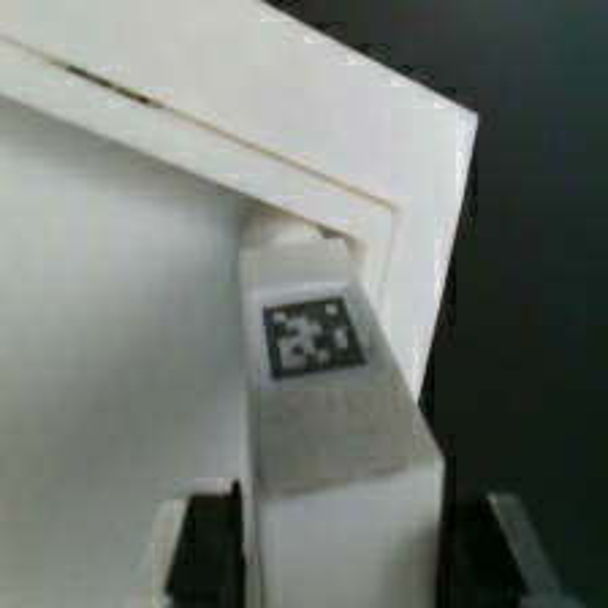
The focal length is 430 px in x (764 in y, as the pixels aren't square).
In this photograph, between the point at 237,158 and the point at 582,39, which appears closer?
the point at 237,158

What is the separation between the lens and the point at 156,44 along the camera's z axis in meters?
0.106

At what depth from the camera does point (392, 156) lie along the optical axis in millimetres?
126

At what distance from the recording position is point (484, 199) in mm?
168

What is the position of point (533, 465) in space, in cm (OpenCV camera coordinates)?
(10.6, 4.4, 20.3)

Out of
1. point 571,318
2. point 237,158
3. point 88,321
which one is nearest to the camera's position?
point 237,158

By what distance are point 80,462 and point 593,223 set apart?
210 millimetres

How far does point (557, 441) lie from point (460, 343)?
0.065m

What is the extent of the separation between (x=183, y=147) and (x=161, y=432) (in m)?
0.071

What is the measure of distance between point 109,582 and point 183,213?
90mm

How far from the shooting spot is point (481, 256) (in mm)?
173

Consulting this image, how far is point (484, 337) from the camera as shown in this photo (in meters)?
0.181

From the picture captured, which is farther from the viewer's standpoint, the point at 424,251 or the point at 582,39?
the point at 582,39

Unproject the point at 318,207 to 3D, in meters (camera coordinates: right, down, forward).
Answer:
(0.003, -0.015, 0.125)

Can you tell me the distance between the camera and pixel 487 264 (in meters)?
0.174

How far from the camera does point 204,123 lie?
113 millimetres

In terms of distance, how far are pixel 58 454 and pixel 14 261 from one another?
0.042 meters

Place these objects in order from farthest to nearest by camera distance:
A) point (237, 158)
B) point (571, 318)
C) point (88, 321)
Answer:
point (571, 318) > point (88, 321) > point (237, 158)

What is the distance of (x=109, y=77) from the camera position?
10.7 cm

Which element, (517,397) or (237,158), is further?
(517,397)

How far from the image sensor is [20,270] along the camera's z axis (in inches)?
5.42

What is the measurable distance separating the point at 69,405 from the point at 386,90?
122mm

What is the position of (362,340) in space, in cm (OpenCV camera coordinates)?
(1.0, 0.5, 8.3)
